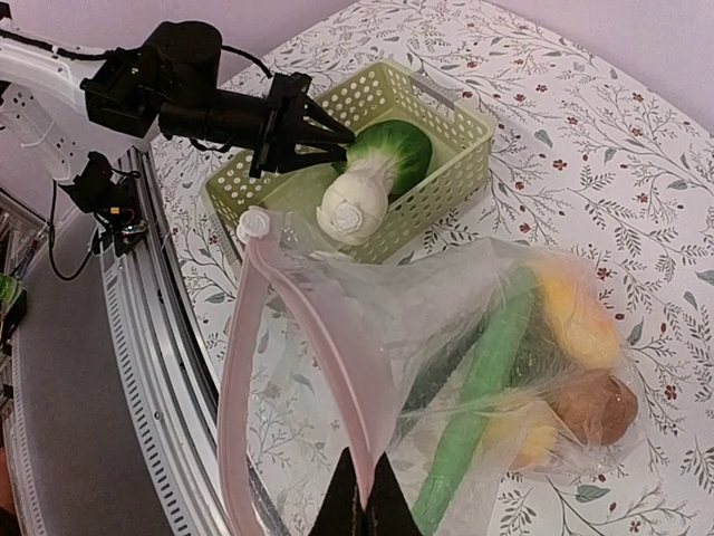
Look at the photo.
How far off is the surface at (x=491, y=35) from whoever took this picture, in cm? Around 53.0 centimetres.
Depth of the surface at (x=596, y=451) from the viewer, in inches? I'd estimate 9.4 inches.
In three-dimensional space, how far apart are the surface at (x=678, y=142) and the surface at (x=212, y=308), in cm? I get 64.2 centimetres.
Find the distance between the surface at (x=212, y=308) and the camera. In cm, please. Looks like 45.5 centimetres.
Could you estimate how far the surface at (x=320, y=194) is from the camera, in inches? Close to 18.6 inches.
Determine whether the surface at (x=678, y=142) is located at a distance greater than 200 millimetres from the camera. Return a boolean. true
